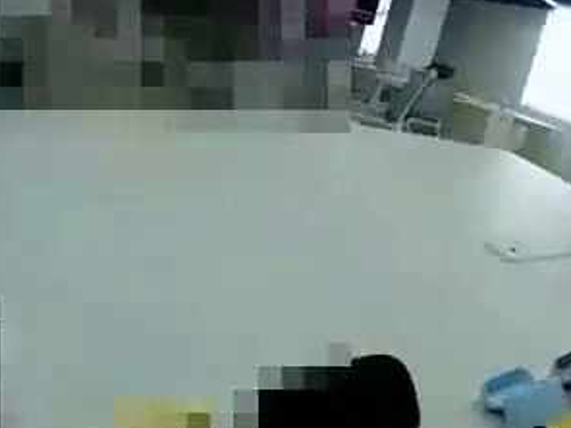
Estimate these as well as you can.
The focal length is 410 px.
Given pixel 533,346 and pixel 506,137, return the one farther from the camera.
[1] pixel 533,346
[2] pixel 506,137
[2] pixel 506,137

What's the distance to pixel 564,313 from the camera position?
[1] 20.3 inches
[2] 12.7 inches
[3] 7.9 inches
[2] 12.7 inches

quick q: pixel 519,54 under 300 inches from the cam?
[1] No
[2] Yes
[2] Yes

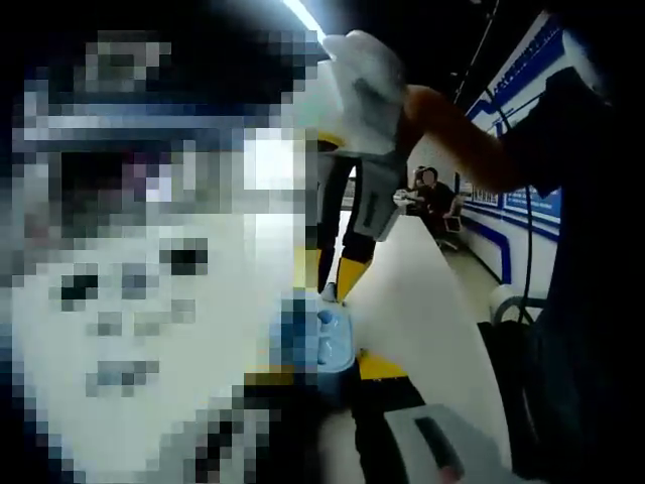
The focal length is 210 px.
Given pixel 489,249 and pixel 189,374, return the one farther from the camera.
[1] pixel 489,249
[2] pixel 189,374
[1] pixel 489,249

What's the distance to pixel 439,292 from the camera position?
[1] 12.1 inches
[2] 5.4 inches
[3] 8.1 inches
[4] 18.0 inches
[3] 8.1 inches

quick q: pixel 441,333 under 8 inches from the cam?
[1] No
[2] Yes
[2] Yes

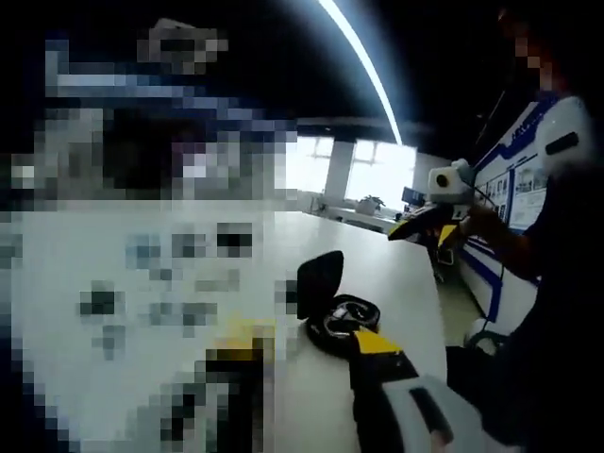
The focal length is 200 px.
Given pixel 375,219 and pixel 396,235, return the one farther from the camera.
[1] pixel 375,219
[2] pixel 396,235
[1] pixel 375,219

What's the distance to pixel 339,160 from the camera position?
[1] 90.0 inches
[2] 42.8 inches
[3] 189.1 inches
[3] 189.1 inches

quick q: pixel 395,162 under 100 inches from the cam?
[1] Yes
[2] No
[2] No

